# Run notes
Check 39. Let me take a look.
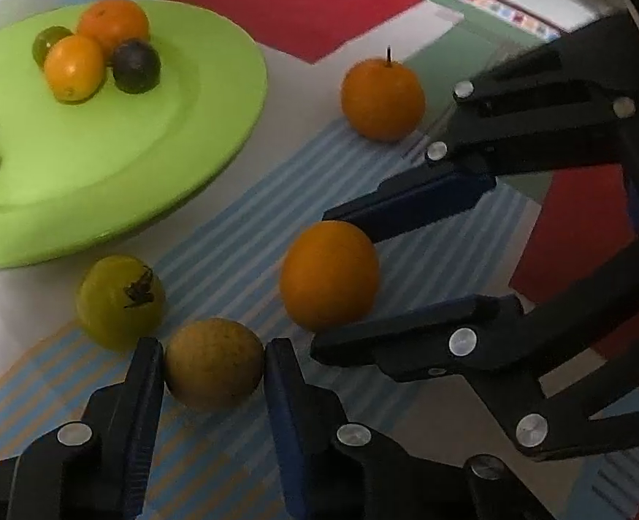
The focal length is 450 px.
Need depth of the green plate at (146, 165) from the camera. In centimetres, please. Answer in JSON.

{"estimate_cm": 16.6}

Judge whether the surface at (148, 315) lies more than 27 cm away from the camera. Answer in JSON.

{"estimate": false}

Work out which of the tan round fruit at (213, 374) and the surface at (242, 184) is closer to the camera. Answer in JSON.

{"estimate": "tan round fruit at (213, 374)"}

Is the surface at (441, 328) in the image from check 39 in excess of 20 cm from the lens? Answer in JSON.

{"estimate": false}

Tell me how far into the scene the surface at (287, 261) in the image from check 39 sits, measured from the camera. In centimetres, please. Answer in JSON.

{"estimate_cm": 13.2}

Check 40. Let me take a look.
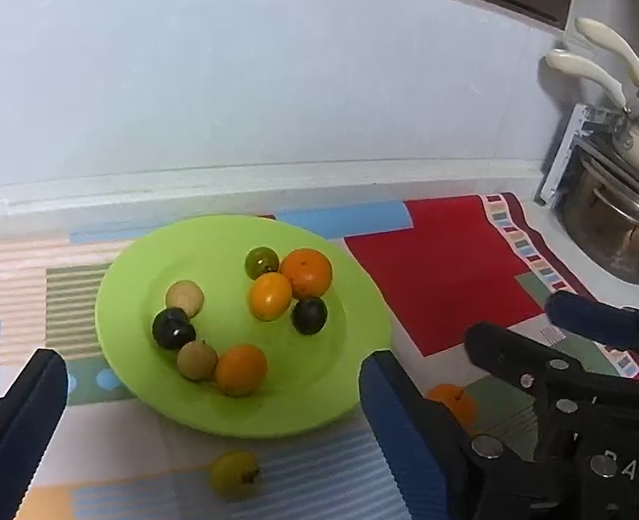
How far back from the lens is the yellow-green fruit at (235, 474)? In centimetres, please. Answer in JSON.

{"estimate_cm": 21.9}

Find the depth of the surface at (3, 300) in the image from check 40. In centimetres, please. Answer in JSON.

{"estimate_cm": 28.5}

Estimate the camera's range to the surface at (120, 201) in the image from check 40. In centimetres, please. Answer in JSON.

{"estimate_cm": 35.1}

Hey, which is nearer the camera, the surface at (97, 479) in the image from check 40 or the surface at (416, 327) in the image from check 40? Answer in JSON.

{"estimate": "surface at (97, 479) in the image from check 40"}

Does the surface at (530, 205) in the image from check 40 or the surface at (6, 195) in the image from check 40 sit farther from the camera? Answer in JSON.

{"estimate": "surface at (530, 205) in the image from check 40"}

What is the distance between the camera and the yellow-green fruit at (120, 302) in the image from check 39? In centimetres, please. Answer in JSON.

{"estimate_cm": 11.7}

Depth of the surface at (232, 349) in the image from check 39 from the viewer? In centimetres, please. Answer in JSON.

{"estimate_cm": 11.0}

